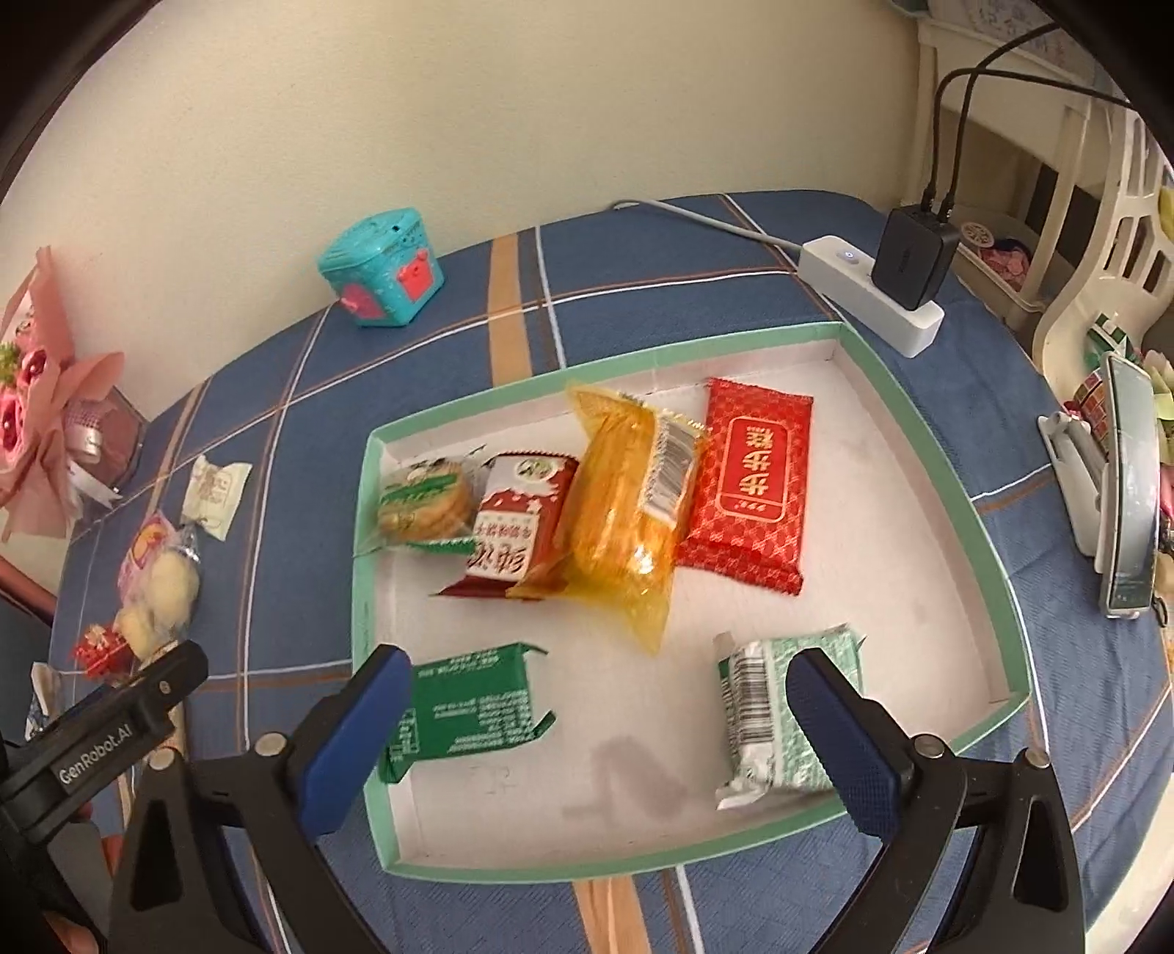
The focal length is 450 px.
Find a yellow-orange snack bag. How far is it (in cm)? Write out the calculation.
Position in the image: (625, 514)
Opposite edges: (599, 602), (638, 401)
Span in the image = √((638 - 599)² + (602 - 401)²) = 205 px
True span ≈ 8.3 cm
Distance from the camera = focal length · true span / span in the image = 450 · 8.3 / 205 = 18.2 cm
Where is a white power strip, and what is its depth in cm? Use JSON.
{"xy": [833, 266], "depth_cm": 26.0}
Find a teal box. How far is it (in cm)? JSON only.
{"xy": [381, 266], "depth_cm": 28.4}
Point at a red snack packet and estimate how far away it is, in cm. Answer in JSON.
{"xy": [752, 481], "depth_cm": 20.4}
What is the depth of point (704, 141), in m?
0.326
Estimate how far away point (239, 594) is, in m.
0.239
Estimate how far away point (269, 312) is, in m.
0.374
